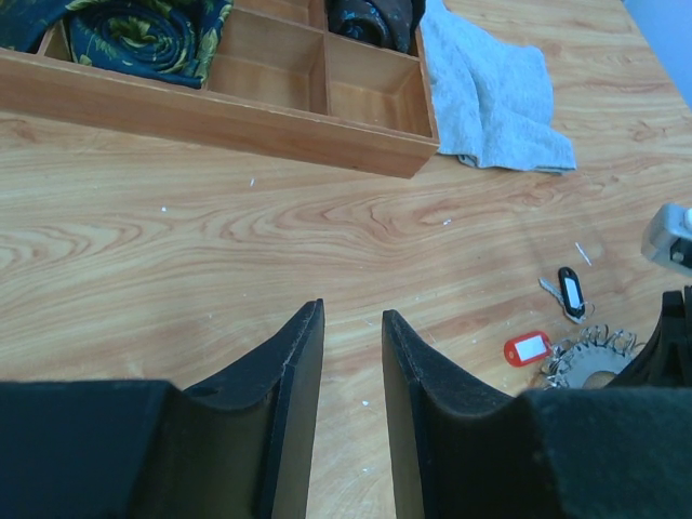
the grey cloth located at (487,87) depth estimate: 0.401 m
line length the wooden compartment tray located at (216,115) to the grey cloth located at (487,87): 0.260 m
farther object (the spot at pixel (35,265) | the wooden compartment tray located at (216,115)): the wooden compartment tray located at (216,115)
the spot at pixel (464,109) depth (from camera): 0.384 m
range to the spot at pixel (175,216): 0.278 m
